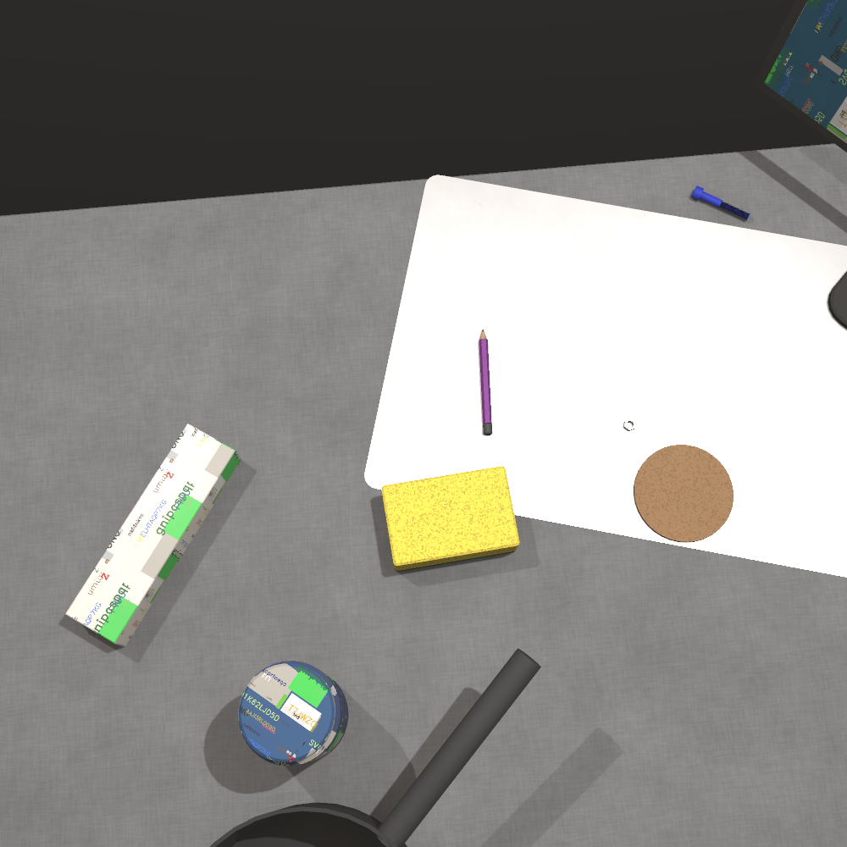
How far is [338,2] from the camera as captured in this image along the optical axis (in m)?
1.260

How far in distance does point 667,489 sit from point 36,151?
0.976 metres

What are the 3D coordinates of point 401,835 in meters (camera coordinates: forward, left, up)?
(0.827, 0.016, -0.302)

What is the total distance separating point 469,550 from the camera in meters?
0.959

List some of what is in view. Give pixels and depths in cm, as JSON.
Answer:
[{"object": "sponge", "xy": [450, 518], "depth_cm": 96.6}, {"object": "box", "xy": [154, 536], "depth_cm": 96.4}]

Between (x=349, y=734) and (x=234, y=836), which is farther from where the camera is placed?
(x=349, y=734)

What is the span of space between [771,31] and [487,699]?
3.183 ft

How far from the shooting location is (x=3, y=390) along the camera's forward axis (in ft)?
3.400

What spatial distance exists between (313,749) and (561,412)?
0.382 meters

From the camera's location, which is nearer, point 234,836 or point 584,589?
point 234,836

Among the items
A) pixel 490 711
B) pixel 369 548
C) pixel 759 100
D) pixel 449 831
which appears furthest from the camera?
pixel 759 100

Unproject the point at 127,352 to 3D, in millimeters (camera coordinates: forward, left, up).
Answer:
(1047, 274, 66)

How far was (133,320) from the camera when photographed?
1055 millimetres

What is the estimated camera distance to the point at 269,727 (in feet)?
2.739

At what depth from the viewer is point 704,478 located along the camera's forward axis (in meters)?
1.011

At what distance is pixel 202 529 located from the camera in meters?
1.003

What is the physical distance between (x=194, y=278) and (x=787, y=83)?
1.840 ft

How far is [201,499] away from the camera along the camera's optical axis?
0.973 metres
